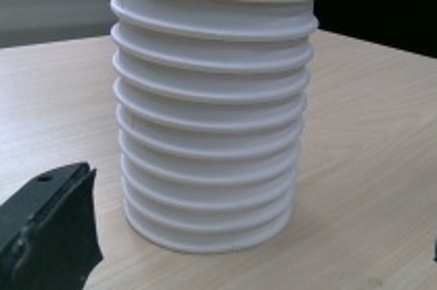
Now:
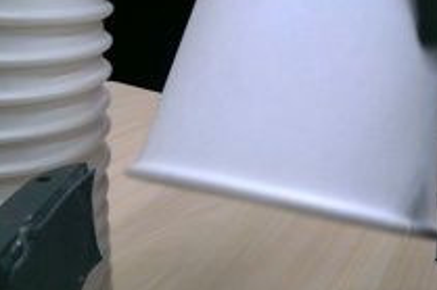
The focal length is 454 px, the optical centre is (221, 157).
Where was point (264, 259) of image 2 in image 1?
out of view
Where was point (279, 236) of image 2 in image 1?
out of view
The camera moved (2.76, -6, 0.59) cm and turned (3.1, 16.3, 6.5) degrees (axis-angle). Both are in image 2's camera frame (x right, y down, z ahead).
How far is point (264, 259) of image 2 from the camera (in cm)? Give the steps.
Same point in image 1: out of view, so can't triangulate
Depth by eye ≈ 31.3 cm
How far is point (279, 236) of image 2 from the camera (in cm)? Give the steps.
Same point in image 1: out of view, so can't triangulate
Depth by eye ≈ 34.2 cm
